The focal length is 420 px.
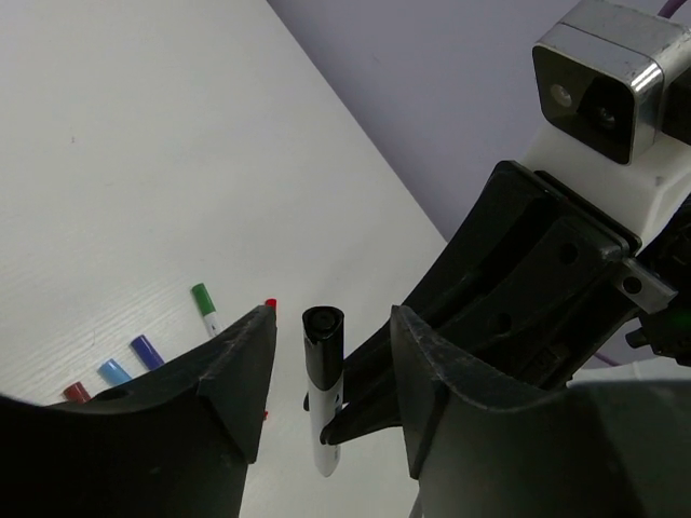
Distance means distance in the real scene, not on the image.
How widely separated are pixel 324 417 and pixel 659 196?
0.456ft

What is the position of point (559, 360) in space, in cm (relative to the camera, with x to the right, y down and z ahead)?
(8.3, 3.8, 16.5)

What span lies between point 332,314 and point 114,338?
27.6cm

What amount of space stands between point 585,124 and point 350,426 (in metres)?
0.138

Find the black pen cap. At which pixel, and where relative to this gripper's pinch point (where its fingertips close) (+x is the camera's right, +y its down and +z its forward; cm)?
(322, 337), offset (-0.2, 0.5, -2.7)

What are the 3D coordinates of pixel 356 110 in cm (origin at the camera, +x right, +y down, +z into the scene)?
(1.5, -28.1, 76.7)

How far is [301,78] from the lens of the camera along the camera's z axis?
66.9cm

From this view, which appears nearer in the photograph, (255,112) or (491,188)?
(491,188)

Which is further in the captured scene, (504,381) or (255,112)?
(255,112)

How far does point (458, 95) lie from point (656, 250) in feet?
1.880

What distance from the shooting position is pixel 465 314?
0.159 m

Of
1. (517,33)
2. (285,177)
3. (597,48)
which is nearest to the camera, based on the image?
(597,48)

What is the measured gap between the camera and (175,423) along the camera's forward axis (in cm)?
6.5

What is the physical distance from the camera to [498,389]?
0.073m

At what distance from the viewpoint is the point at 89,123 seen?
39.4cm

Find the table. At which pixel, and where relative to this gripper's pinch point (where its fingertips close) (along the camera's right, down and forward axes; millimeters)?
(163, 163), offset (-184, -120, 282)

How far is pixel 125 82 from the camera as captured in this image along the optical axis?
0.441m

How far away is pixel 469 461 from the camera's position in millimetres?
59

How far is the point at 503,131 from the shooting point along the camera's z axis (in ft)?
2.216
